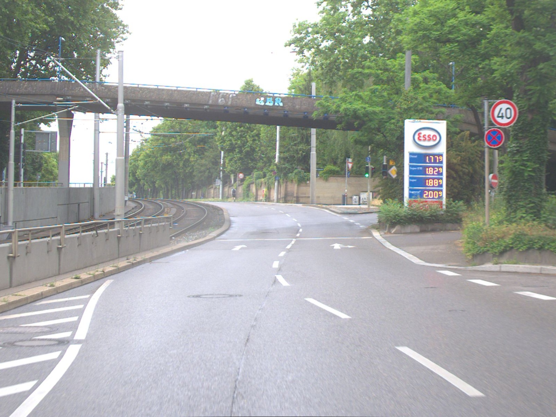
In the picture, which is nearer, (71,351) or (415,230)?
(71,351)

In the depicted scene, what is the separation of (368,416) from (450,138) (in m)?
43.3

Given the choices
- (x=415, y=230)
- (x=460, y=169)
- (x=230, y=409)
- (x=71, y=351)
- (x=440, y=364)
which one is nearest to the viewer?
(x=230, y=409)

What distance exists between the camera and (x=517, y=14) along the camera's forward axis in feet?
85.1

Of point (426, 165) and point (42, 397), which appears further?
point (426, 165)

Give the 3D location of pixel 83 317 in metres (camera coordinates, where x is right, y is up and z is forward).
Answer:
(-2.54, -1.42, 15.58)

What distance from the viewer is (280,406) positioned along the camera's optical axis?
874cm

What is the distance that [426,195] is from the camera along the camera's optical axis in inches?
1995

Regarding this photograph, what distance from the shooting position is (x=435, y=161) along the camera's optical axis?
50817 mm

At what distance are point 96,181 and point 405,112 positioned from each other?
23.1 metres

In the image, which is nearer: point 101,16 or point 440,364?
point 440,364

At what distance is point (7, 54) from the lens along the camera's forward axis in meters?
72.5

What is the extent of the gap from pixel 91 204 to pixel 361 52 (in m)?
17.2

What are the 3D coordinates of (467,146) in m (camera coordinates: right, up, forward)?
(8.53, 2.76, 53.55)

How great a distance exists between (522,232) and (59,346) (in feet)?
47.6

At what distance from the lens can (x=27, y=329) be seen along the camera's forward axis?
14.0 m

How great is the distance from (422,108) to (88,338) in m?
40.3

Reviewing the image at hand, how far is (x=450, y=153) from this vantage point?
2002 inches

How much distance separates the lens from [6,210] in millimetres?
48194

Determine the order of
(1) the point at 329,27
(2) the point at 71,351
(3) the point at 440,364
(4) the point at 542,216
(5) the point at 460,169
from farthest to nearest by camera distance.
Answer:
(1) the point at 329,27 → (5) the point at 460,169 → (4) the point at 542,216 → (2) the point at 71,351 → (3) the point at 440,364

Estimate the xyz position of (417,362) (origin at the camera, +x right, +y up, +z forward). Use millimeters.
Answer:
(1258, -1382, 10740)

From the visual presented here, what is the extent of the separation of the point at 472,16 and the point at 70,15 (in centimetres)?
4365

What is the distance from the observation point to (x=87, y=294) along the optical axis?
19.6 m
